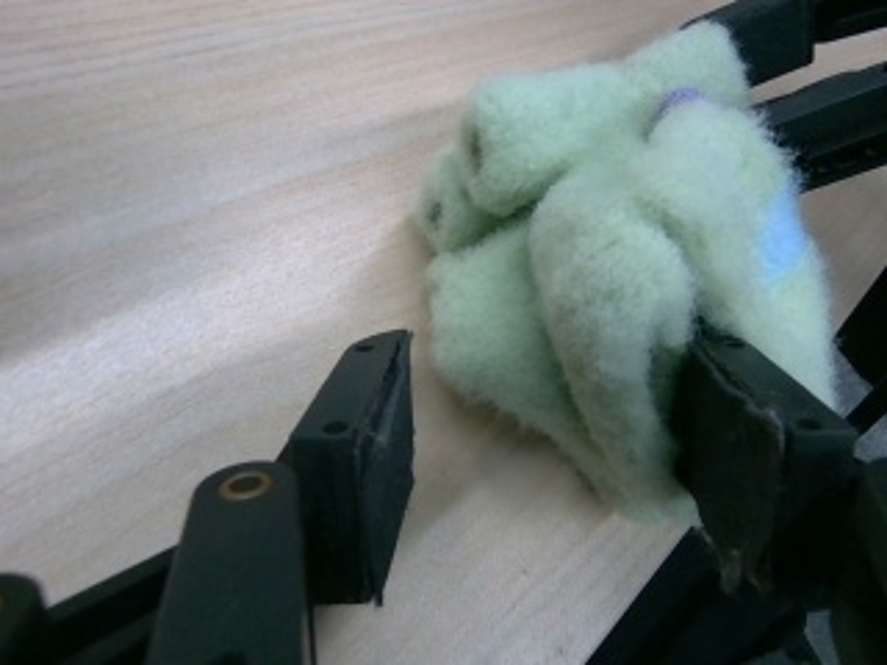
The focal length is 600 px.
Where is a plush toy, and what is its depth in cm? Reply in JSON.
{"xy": [608, 214], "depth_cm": 9.5}
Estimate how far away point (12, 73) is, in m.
0.100
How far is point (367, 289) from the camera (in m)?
0.121
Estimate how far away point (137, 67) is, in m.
0.112
